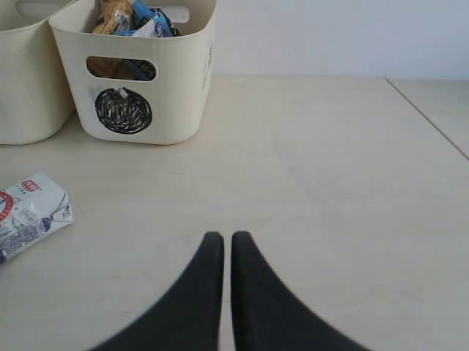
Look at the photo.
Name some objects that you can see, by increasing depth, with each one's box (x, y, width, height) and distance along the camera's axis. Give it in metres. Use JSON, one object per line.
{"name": "white carton", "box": [0, 173, 73, 91], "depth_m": 0.335}
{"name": "brown snack bag", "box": [86, 56, 49, 24], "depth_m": 0.429}
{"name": "white plastic bin", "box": [0, 0, 74, 144], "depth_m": 0.431}
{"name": "white plastic bin", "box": [50, 0, 166, 145], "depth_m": 0.433}
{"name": "blue snack bag", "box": [132, 9, 49, 29], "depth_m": 0.491}
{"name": "brown snack bag", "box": [92, 0, 41, 34], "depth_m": 0.492}

